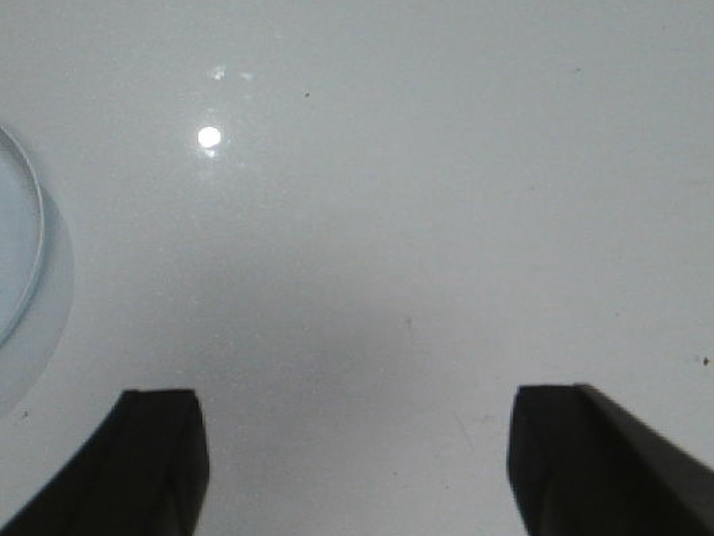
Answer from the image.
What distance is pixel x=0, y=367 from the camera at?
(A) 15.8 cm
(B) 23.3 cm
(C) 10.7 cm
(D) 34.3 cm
(D)
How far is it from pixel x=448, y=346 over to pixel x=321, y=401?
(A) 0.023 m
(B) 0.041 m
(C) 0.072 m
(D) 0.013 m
(C)
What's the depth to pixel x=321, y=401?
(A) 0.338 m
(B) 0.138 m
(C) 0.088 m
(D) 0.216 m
(A)
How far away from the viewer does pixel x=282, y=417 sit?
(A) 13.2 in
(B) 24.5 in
(A)
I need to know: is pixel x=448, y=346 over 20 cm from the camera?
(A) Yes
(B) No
(A)
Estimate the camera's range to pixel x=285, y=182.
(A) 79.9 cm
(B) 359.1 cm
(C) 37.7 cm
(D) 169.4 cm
(C)
